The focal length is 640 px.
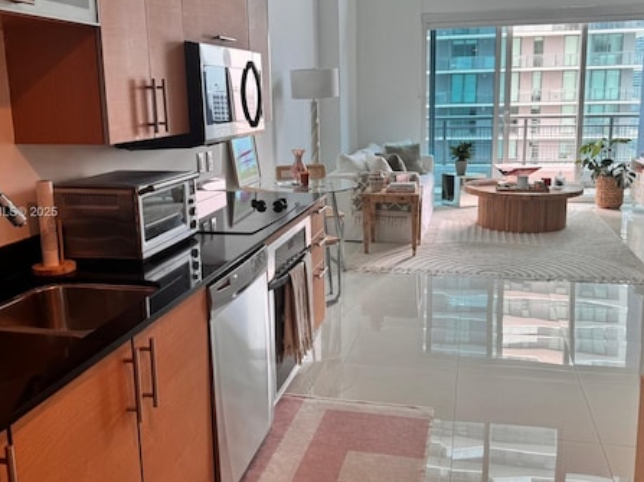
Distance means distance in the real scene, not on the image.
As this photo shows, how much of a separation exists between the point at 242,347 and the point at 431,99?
24.2 ft

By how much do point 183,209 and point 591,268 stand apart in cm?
388

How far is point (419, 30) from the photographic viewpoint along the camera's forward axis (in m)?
8.63

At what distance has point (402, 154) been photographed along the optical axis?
802 cm

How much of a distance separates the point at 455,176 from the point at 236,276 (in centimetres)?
648

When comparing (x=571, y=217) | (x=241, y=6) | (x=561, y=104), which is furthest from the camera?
(x=561, y=104)

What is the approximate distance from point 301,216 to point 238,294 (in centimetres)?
83

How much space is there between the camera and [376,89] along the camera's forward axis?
889cm

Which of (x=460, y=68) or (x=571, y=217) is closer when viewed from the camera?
(x=571, y=217)

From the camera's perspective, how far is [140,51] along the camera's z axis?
86.5 inches

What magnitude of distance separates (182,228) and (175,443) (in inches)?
34.4

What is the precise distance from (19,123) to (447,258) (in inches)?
162

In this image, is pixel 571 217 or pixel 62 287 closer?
pixel 62 287

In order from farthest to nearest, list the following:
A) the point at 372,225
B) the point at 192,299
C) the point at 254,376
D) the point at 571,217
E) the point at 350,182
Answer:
the point at 571,217 → the point at 372,225 → the point at 350,182 → the point at 254,376 → the point at 192,299

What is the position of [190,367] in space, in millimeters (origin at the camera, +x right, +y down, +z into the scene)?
(-393, 379, 1958)

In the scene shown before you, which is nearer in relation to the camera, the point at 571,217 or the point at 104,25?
the point at 104,25

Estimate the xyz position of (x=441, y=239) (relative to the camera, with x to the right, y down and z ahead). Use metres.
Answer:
(1.18, -0.02, 6.31)

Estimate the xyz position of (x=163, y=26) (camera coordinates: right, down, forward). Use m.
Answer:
(-0.58, -0.79, 2.35)

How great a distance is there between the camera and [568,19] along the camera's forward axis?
8.23 m

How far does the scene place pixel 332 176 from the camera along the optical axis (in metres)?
6.06

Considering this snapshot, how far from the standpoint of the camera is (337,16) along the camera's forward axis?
7.41m

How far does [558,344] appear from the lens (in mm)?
3684

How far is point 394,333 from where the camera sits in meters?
3.90
